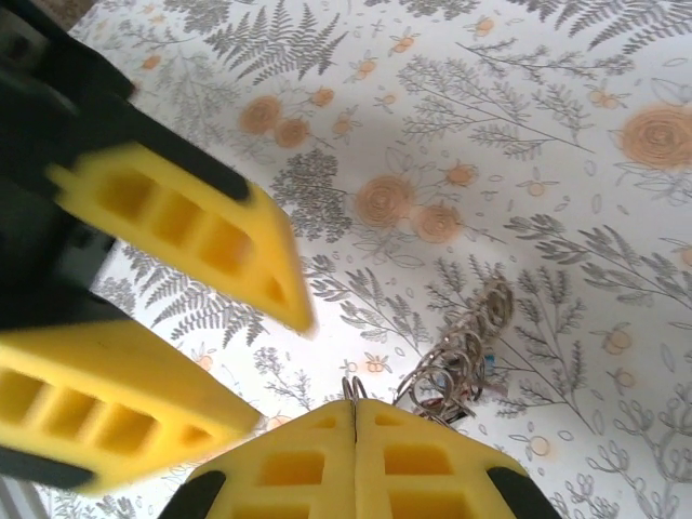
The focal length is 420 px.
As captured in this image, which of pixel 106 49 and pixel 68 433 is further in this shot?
pixel 106 49

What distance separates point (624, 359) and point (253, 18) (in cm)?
42.6

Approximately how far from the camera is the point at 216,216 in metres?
0.095

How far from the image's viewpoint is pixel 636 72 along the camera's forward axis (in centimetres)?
27.2

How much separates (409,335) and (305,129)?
0.188 m

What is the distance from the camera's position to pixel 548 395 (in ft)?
0.722

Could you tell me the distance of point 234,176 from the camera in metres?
0.095

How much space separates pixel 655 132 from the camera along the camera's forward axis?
9.97 inches

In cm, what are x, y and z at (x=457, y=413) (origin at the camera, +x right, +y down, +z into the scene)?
(5.9, 8.4, 22.9)

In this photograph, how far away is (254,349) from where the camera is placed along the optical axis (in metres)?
0.282

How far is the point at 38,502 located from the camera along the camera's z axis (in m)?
0.289

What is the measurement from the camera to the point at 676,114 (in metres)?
0.254

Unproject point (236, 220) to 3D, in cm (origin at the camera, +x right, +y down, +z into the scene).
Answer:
(-2.6, -0.9, 9.6)

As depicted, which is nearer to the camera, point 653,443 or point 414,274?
point 653,443

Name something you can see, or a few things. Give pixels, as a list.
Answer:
- thin silvery wire keyring (454, 362)

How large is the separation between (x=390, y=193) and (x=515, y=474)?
0.246 m

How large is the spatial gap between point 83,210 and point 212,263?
0.092ft

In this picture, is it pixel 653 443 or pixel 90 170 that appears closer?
pixel 90 170
